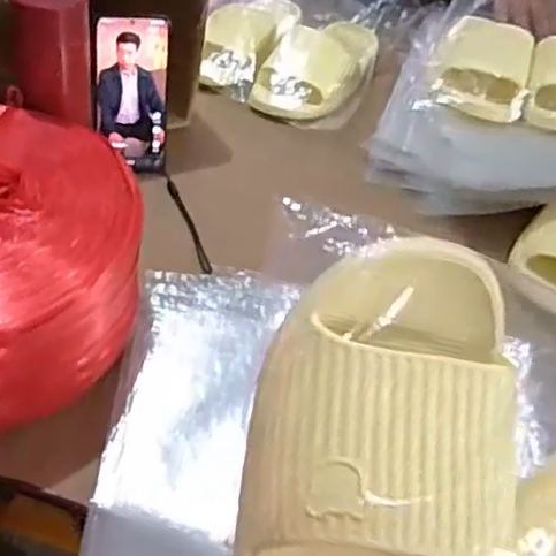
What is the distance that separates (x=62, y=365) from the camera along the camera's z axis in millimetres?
549

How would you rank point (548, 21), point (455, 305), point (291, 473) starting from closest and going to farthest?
point (291, 473)
point (455, 305)
point (548, 21)

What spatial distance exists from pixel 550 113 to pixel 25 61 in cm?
55.8

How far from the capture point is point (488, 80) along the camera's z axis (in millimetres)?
832

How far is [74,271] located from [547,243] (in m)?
0.485

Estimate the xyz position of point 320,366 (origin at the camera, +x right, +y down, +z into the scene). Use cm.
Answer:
(1.6, 3.6, 29.9)

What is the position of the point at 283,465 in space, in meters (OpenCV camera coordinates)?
(0.001, 0.075, 0.292)

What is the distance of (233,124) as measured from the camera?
2.875 feet

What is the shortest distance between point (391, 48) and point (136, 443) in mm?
725

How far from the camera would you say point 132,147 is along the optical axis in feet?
2.464

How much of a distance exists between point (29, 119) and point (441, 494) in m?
0.471

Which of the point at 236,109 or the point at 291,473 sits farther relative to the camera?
the point at 236,109

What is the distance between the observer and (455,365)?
0.300m

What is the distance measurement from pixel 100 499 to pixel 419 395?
297 millimetres

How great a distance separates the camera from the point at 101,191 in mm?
544

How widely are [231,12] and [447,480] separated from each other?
31.44 inches

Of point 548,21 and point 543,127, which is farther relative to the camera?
point 548,21

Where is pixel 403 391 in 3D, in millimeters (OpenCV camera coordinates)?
(48, 45, 294)

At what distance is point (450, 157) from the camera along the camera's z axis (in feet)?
2.625

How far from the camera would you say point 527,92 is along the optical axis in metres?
0.829

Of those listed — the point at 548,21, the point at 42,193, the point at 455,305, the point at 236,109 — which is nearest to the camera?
the point at 455,305

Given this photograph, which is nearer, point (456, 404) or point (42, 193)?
point (456, 404)

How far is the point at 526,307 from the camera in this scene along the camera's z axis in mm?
686
